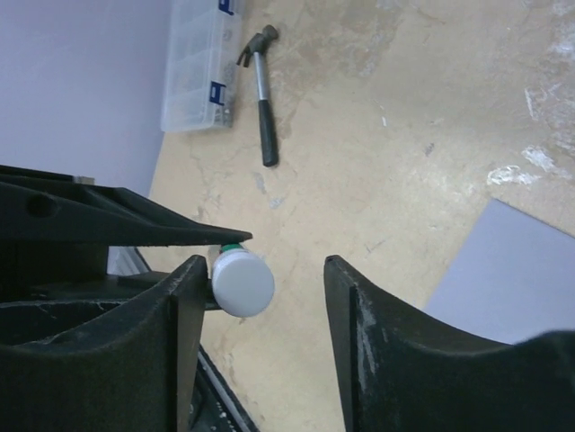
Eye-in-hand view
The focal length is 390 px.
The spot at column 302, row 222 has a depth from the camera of 42.6 centimetres.
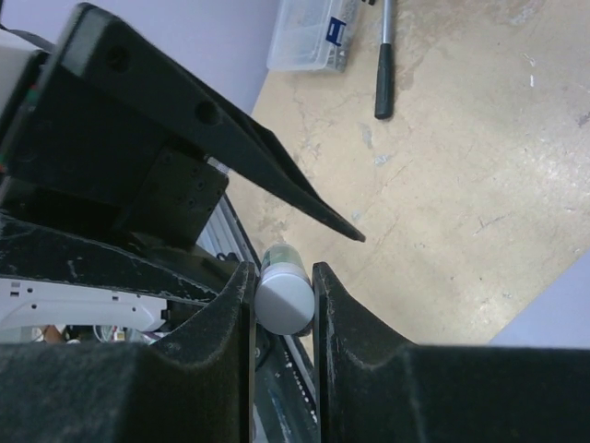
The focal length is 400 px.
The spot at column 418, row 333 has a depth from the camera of 37.4 centimetres.
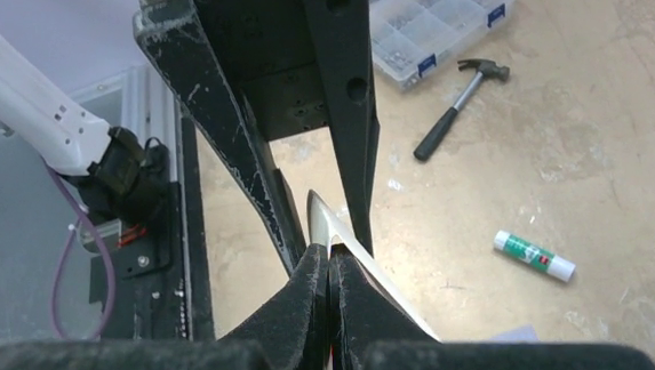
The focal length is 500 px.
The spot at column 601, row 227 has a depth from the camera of 50.9 centimetres.
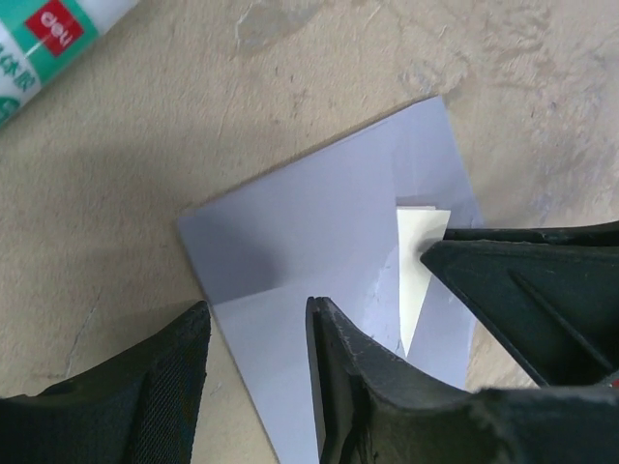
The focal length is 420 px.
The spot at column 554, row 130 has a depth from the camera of 26.6 centimetres.
